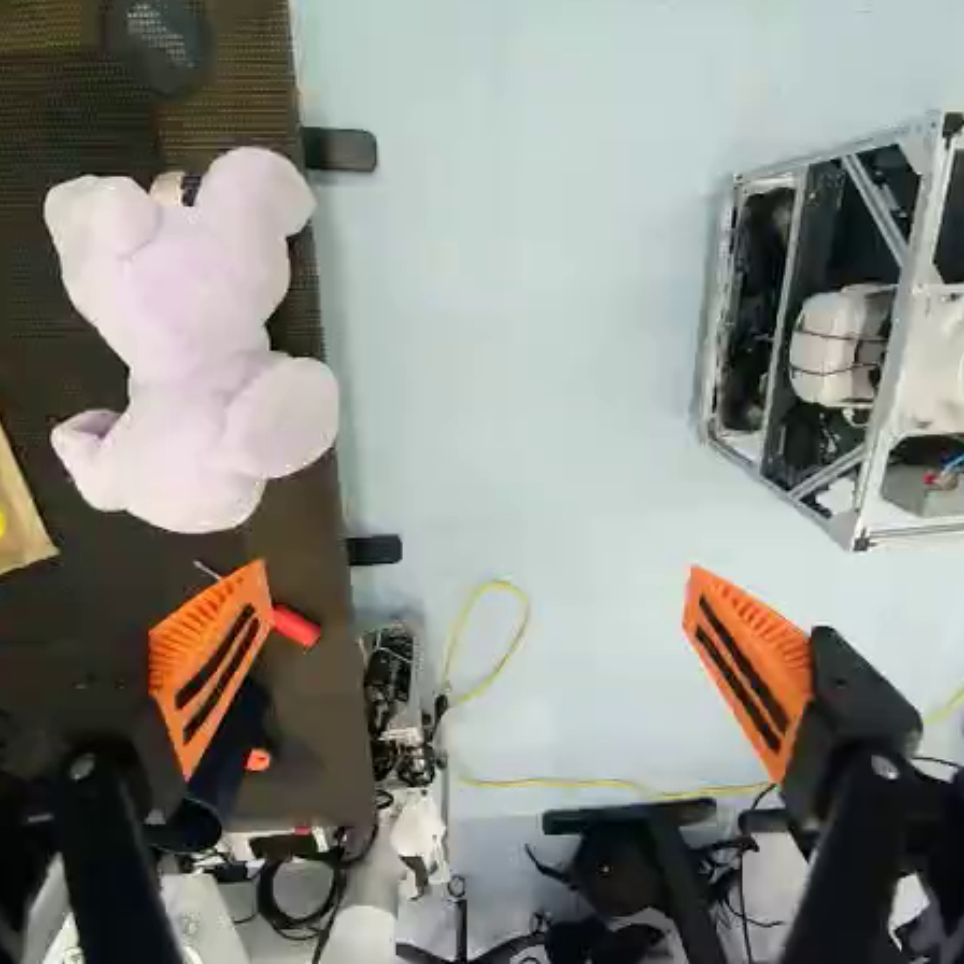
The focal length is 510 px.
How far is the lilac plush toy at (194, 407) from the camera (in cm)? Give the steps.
Physical size ≈ 26.3 cm
Edges: (165, 180), (210, 533)
Size in the image = √((210 - 165)² + (533 - 180)²) = 356 px
Distance from the camera = focal length · physical size / size in the image = 510 · 26.3 / 356 = 37.7 cm
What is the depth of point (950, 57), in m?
0.95
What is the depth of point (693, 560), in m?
1.36
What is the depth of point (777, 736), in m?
0.12
